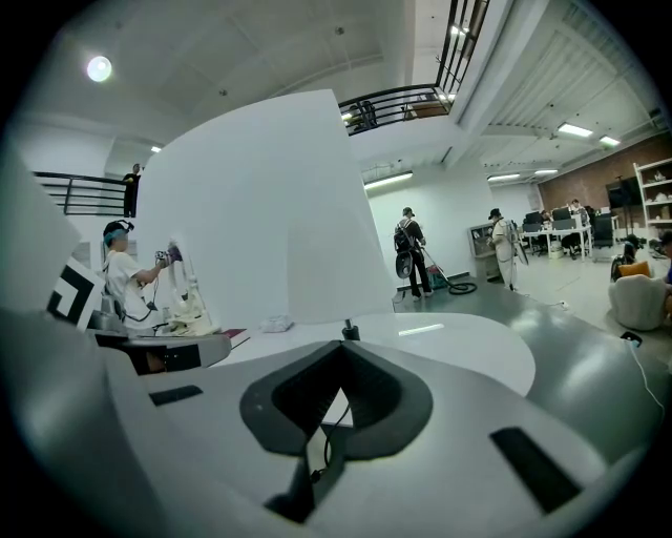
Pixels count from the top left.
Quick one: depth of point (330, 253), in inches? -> I'd say 9.7in.
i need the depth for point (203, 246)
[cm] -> About 100.9cm.
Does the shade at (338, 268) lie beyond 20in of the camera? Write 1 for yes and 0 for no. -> 0
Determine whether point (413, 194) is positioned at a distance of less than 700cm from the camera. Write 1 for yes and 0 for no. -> 1
